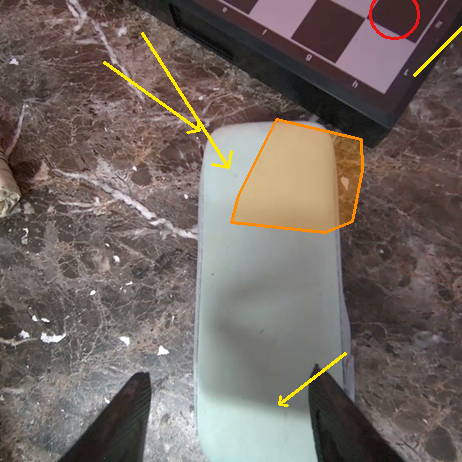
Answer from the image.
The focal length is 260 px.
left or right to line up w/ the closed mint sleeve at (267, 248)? Right.
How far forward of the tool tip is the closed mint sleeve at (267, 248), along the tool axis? 5.4 centimeters.
